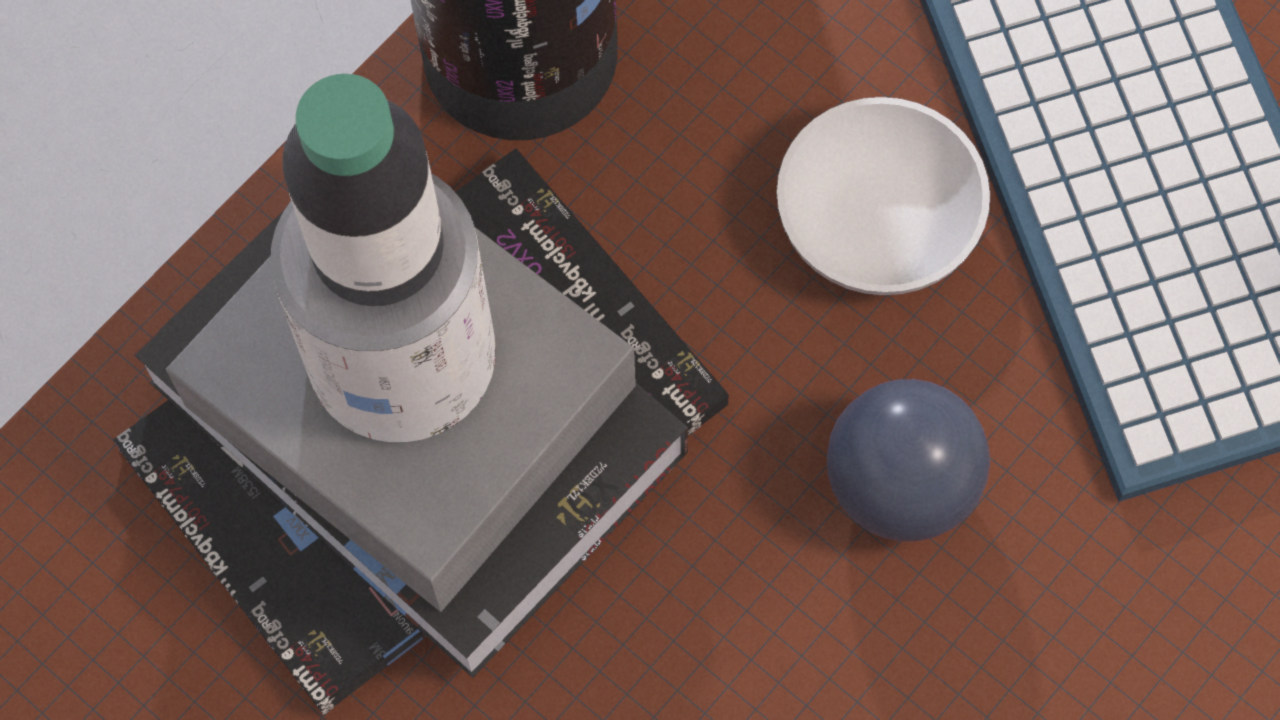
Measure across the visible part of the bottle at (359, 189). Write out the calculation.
True size ≈ 4.6 cm
Opposite edges: (293, 205), (430, 173)
Apparent size = √((430 - 293)² + (205 - 173)²) = 141 px
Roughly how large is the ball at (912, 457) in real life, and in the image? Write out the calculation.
True size ≈ 6.5 cm
Opposite edges: (836, 496), (980, 424)
Apparent size = √((980 - 836)² + (496 - 424)²) = 161 px
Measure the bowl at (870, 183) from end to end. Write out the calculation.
True size ≈ 8.9 cm
Opposite edges: (810, 122), (955, 268)
Apparent size = √((955 - 810)² + (268 - 122)²) = 206 px
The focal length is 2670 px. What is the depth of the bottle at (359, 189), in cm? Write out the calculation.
Depth = focal length · true size / apparent size = 2670 · 4.6 / 141 = 87.1 cm
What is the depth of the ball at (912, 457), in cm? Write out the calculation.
Depth = focal length · true size / apparent size = 2670 · 6.5 / 161 = 107.8 cm
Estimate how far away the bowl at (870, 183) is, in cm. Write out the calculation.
Depth = focal length · true size / apparent size = 2670 · 8.9 / 206 = 115.4 cm
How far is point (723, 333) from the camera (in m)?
1.153
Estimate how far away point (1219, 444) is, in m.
1.118
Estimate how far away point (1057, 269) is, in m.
1.146
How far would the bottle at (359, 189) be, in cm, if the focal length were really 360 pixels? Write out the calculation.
Depth = focal length · true size / apparent size = 360 · 4.6 / 141 = 11.7 cm
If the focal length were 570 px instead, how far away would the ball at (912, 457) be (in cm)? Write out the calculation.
Depth = focal length · true size / apparent size = 570 · 6.5 / 161 = 23.0 cm
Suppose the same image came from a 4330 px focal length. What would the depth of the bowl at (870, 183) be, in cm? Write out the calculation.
Depth = focal length · true size / apparent size = 4330 · 8.9 / 206 = 187.1 cm
